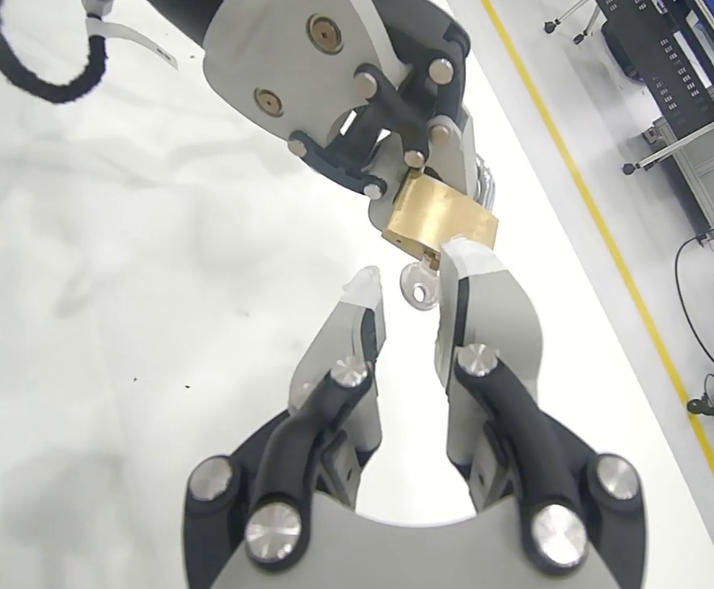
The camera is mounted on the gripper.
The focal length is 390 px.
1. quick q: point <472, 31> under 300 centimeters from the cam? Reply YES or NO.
YES.
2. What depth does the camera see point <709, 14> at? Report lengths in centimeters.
163
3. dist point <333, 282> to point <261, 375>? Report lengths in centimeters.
8
